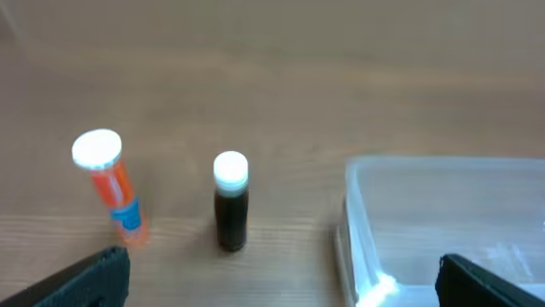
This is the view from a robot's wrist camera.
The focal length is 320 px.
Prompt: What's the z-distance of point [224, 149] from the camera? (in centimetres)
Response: It's roughly 44.7 cm from the lens.

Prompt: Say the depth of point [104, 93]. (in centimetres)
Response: Approximately 51.3 cm.

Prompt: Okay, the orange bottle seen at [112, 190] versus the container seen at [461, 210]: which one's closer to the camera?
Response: The closer one is the orange bottle.

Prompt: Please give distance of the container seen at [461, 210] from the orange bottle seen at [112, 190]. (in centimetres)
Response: 37.7 cm

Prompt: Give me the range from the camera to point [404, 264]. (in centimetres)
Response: It's about 34.5 cm away.

